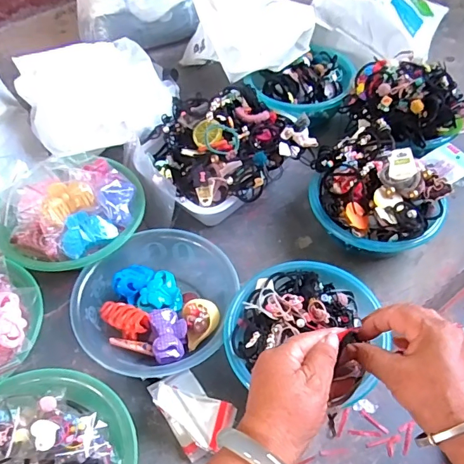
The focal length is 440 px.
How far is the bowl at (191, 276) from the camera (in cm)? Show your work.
Opposite edges: (70, 297), (234, 297)
Physical size ≈ 25.0 cm
Apparent size = 234 - 70 = 164 px
Distance = focal length · physical size / apparent size = 440 · 25.0 / 164 = 67.1 cm
